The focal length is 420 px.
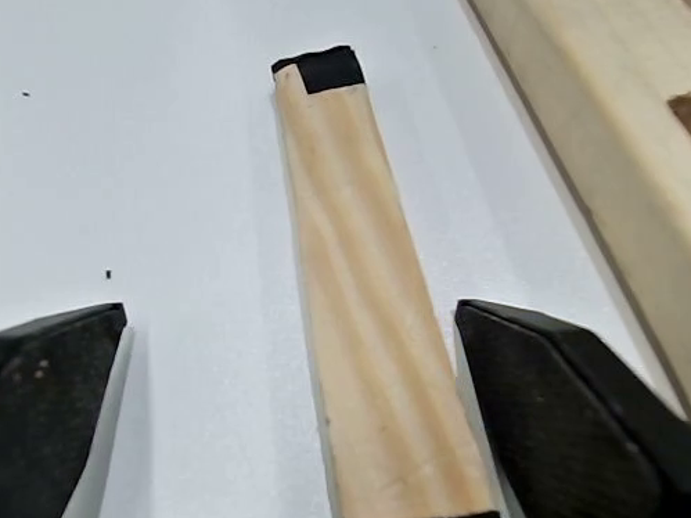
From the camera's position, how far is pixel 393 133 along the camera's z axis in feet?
0.434

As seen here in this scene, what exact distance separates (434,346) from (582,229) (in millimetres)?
60

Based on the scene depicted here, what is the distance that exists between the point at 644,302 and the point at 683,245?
0.016 m

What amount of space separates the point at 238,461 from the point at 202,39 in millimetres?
149

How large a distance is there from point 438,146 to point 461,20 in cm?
6.0

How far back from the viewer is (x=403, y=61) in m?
0.150

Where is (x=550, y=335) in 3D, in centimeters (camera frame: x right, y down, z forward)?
(3.3, 1.2, 6.8)

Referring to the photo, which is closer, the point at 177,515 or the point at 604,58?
the point at 177,515

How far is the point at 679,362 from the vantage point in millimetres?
91

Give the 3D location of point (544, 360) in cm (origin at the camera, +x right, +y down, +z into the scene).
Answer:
(3.1, 1.6, 6.7)

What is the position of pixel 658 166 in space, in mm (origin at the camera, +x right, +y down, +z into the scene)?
(68, -20, 99)

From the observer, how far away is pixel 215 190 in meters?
0.124

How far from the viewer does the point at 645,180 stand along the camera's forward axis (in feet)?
0.324

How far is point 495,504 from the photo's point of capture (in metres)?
0.066

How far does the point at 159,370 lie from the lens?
0.316 ft

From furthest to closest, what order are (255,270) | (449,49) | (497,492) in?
(449,49) > (255,270) > (497,492)

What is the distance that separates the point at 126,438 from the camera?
88 millimetres

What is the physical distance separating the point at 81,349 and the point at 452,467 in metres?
0.073

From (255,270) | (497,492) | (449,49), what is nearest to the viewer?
(497,492)

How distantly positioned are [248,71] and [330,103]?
4.5 cm

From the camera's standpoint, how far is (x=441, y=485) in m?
0.072

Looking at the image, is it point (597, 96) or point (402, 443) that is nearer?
point (402, 443)

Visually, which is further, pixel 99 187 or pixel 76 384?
pixel 99 187
